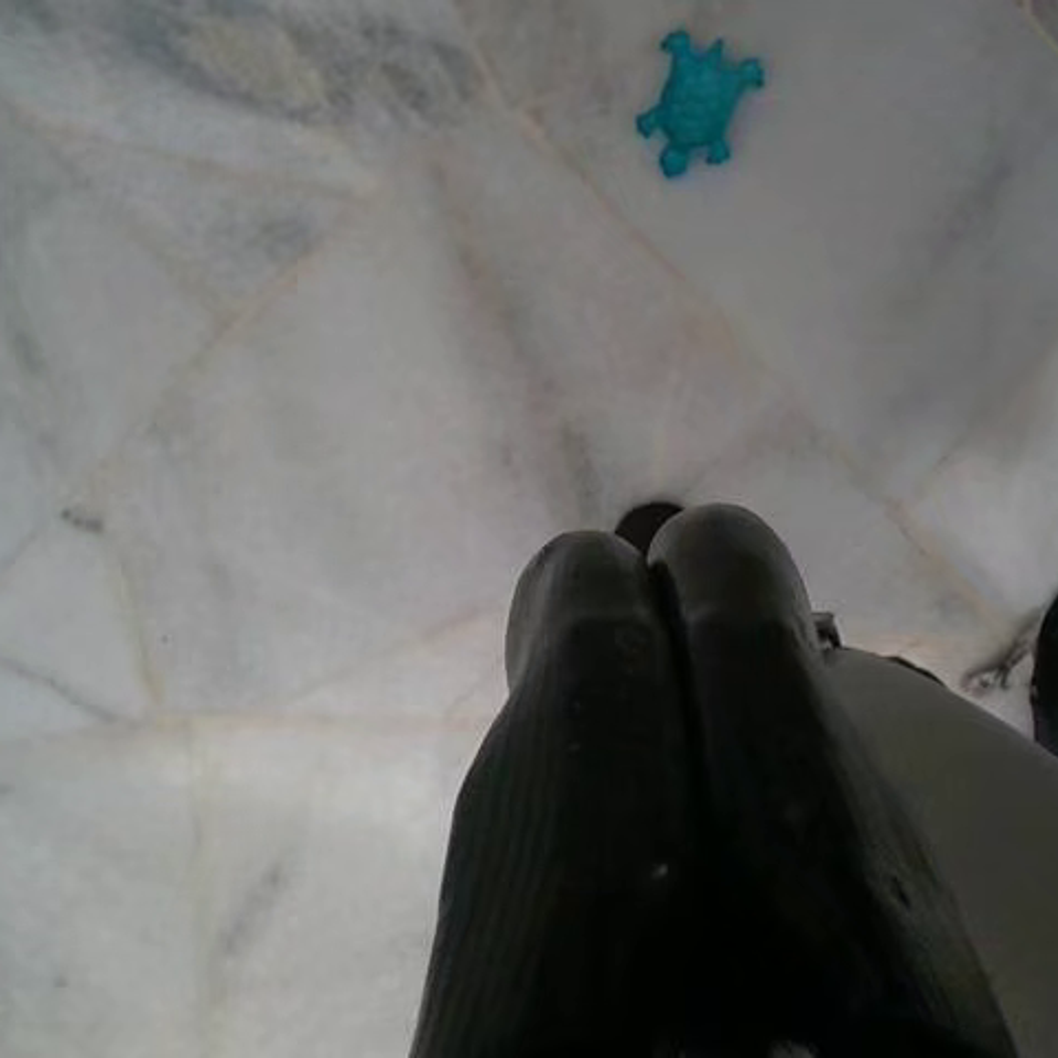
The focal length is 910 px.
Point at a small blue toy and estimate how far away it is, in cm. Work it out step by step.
Location: (695, 100)
Edge pixels: (664, 170), (722, 41)
Size in pixels = √((722 − 664)² + (170 − 41)²) = 141 px
Real size ≈ 8.9 cm
Depth = focal length × real size / size in pixels = 910 × 8.9 / 141 = 57.4 cm
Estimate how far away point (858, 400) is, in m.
0.61
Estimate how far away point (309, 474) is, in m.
0.63
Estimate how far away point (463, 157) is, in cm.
60.5
